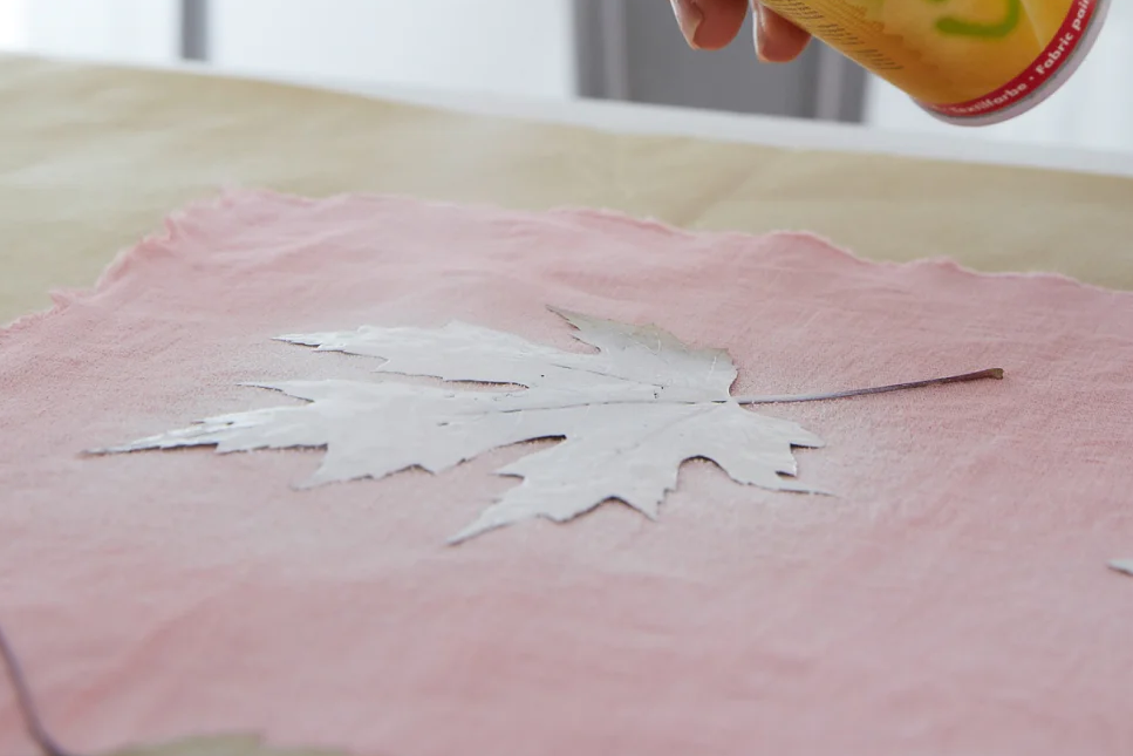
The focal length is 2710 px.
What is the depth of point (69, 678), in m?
0.448
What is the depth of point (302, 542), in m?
0.486
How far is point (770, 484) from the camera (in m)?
0.510
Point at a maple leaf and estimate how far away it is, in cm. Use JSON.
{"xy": [554, 393], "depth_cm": 54.3}
